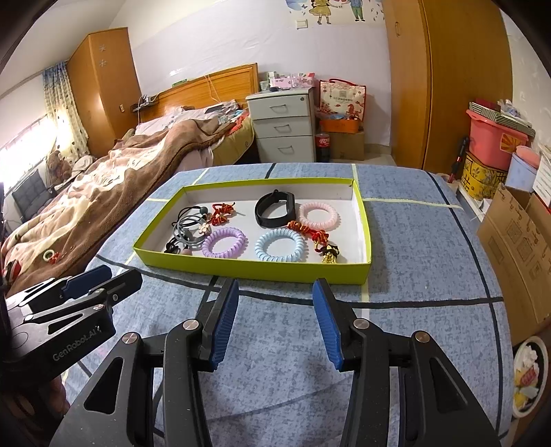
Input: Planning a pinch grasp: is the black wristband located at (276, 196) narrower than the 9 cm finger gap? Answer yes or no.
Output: yes
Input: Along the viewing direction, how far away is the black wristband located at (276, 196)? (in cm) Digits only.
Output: 30.0
